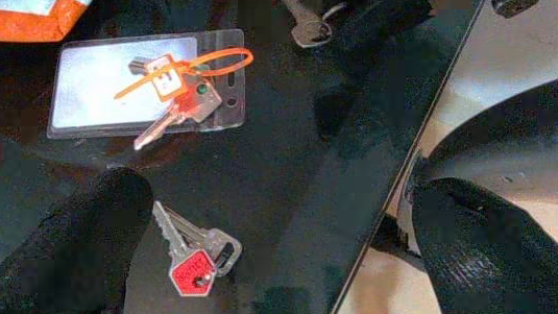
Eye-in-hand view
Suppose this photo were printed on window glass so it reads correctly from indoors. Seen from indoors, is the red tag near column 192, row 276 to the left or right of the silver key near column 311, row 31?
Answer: left
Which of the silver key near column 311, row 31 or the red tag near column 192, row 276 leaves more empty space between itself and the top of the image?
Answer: the red tag
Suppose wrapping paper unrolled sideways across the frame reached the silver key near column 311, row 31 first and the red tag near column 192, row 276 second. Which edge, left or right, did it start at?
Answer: right
